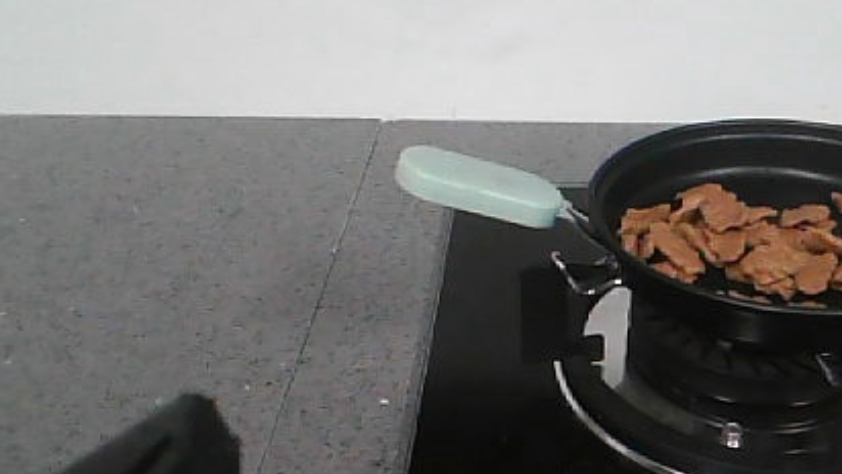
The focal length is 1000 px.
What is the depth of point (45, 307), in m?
0.505
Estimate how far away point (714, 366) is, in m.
0.407
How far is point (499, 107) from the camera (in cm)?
69.6
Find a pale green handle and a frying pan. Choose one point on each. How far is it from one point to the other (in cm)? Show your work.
Pale green handle: pixel (444, 176), depth ≈ 37.2 cm
Frying pan: pixel (781, 164), depth ≈ 48.4 cm
Offset across the image ≈ 15.1 cm
Depth offset = 48.4 - 37.2 = 11.2 cm
Straight-line distance = sqrt(offset across the image^2 + depth offset^2) = sqrt(15.1^2 + 11.2^2) = 18.8 cm
